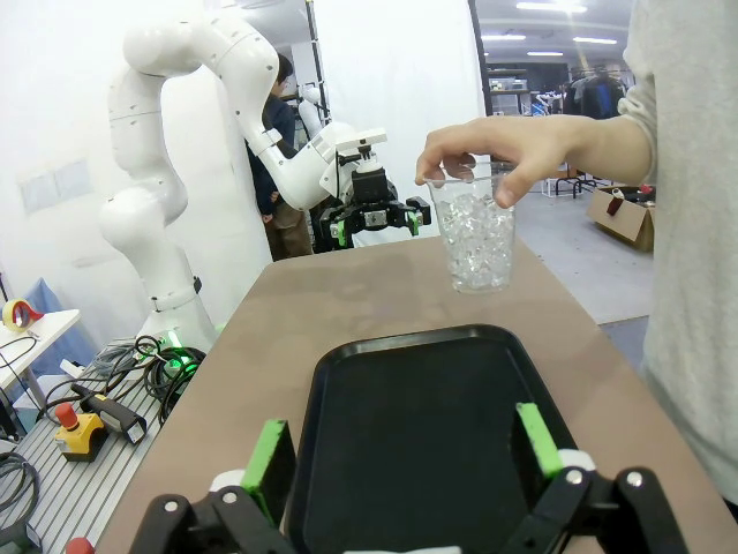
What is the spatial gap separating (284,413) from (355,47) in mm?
2196

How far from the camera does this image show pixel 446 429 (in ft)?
1.270

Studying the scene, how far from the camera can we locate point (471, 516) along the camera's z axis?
29.1 cm

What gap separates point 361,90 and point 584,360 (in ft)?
7.012

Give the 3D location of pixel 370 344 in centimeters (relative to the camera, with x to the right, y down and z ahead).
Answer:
(1.4, 7.2, 55.3)

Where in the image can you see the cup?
(479,242)

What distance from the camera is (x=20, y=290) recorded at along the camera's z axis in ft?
6.754

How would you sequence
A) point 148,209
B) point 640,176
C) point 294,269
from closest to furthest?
1. point 640,176
2. point 148,209
3. point 294,269

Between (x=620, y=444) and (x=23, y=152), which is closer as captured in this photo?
(x=620, y=444)

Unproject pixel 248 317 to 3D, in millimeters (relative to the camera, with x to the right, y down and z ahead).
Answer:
(-201, 49, 736)

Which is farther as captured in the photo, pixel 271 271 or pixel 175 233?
pixel 175 233

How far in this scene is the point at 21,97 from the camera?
1.562m

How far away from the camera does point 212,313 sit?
2.079m

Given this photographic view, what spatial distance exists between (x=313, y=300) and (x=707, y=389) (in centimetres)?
61.8

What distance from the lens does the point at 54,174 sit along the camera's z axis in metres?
1.771

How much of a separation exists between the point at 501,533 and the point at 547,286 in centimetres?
42.9

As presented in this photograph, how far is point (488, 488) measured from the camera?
312mm

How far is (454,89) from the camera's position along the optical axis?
2140 mm
